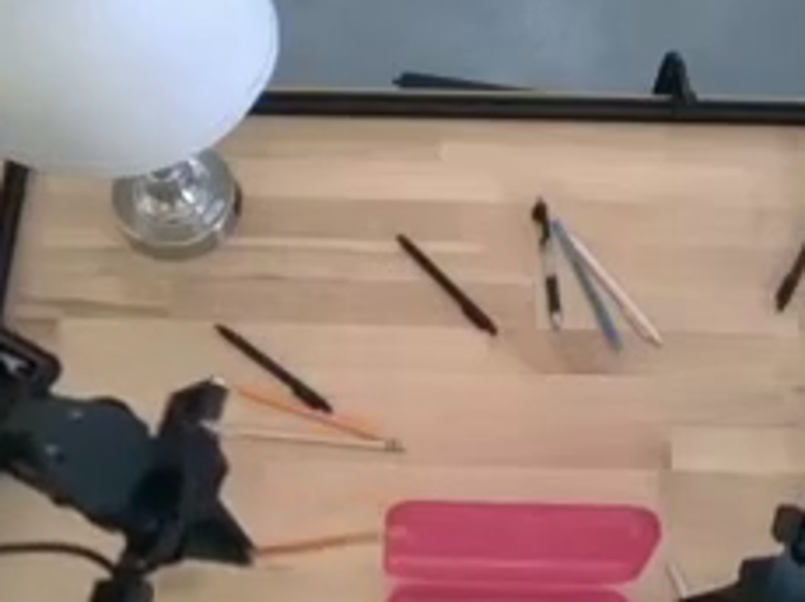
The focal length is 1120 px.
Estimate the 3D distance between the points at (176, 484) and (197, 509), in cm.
2.0
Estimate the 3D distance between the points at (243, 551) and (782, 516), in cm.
39.6
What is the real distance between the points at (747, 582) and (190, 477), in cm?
38.0
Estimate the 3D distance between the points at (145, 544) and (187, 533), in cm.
2.9
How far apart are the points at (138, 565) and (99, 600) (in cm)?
3.5
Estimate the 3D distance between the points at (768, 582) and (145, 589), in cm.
40.8
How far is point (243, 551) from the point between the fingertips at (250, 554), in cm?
1.4
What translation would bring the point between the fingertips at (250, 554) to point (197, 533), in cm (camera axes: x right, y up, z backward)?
-2.8, 2.6, 5.1
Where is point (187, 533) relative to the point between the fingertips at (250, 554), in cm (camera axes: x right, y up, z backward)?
-3.4, 2.8, 5.8
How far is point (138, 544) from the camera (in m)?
0.742
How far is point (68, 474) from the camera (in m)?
0.626
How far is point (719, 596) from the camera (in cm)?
83.6
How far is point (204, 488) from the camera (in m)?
0.700
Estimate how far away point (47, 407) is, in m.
0.623
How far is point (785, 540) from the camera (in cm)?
81.2
